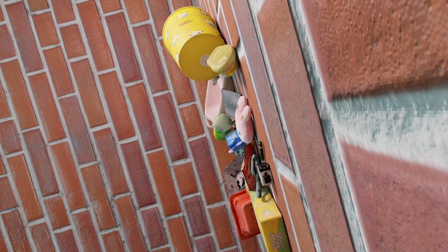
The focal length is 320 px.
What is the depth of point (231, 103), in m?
1.13
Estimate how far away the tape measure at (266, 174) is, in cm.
93.7
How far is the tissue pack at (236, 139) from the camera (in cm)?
115.9
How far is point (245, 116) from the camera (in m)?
0.99
